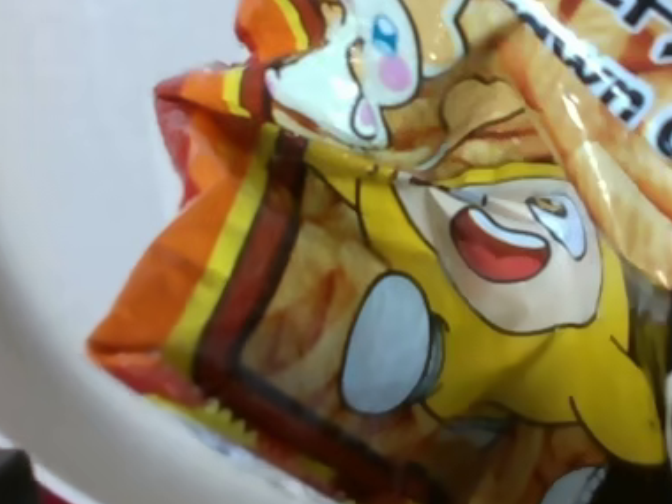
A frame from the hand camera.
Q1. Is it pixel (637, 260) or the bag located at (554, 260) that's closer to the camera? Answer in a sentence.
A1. Of pixel (637, 260) and the bag located at (554, 260), the lower depth value goes to pixel (637, 260).

